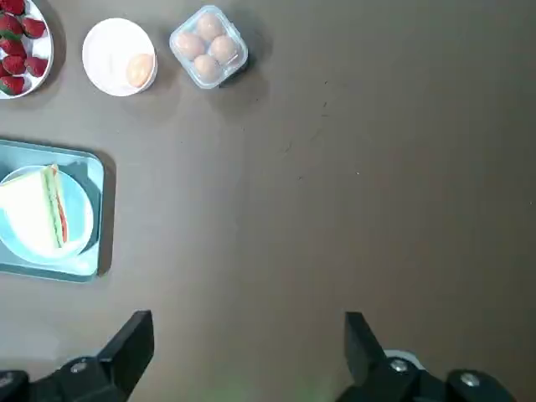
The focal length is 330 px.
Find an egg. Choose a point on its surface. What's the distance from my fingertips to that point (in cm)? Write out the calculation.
Where the fingertips would meet: pixel (251, 316), depth ≈ 15.6 cm
Egg: pixel (139, 69), depth ≈ 53.1 cm
Ahead = object depth - fingertip depth = 53.1 - 15.6 = 37.5 cm
Right of the fingertips ≈ -20.5 cm
Down from the fingertips ≈ -27.3 cm
Total distance = sqrt(ahead^2 + right^2 + down^2) = sqrt(37.5^2 + (-20.5)^2 + (-27.3)^2) = 50.7 cm
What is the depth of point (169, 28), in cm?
55.1
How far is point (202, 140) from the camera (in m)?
0.581
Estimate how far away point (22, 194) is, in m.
0.547
